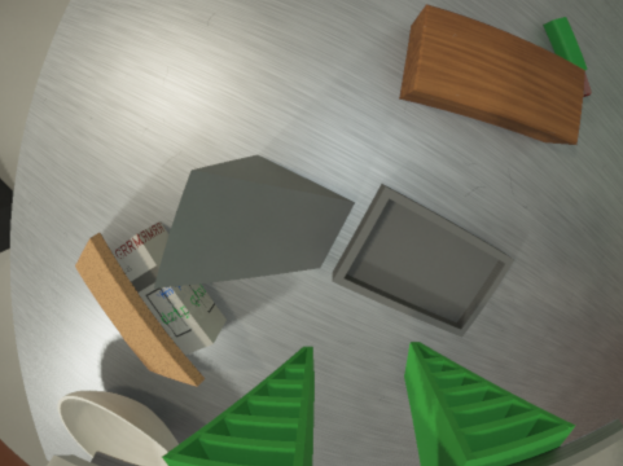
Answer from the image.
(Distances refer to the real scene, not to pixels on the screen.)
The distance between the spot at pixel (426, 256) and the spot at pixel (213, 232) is 11.6 cm.
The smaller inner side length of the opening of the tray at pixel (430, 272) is 4.7 cm.
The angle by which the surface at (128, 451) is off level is 45 deg.
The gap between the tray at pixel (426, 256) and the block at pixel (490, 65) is 4.5 cm.
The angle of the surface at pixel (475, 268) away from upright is 90 deg.
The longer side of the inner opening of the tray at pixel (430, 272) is 8.1 cm.
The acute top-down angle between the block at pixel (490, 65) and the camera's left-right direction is 9 deg.
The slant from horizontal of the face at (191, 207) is 55 deg.
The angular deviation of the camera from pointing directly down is 17 deg.
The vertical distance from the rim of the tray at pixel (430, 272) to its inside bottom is 0.8 cm.
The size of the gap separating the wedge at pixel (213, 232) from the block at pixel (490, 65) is 5.8 cm.
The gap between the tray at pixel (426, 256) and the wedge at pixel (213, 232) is 0.7 cm.
